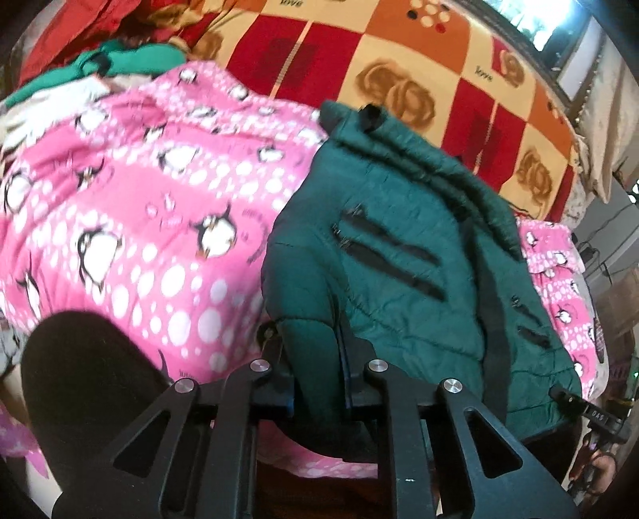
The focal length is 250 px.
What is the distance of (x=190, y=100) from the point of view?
11.88 inches

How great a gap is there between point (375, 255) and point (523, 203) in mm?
678

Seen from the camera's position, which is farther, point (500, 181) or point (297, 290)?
point (500, 181)

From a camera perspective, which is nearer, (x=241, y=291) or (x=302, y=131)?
(x=241, y=291)

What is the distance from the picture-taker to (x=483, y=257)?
10.57 inches

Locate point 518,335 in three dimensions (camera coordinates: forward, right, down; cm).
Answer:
(21.1, 24.1, 8.7)

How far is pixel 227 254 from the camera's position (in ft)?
0.584

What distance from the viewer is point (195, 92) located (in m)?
0.314

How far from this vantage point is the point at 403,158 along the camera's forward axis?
306mm

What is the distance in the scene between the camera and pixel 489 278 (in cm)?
24.3

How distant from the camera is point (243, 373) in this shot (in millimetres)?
75

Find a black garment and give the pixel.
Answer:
[88, 375]

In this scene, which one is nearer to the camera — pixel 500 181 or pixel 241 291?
pixel 241 291

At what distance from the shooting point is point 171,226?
181 mm

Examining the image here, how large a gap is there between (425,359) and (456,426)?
117mm

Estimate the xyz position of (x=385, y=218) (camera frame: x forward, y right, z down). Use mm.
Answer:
(236, 68, -43)

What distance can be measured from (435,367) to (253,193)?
0.705ft

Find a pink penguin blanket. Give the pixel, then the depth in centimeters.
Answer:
(132, 224), 16.6 centimeters

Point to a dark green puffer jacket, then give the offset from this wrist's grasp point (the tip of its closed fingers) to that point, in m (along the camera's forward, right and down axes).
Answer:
(403,256), offset (0.081, 0.078, -0.040)

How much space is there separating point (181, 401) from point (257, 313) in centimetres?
10.6
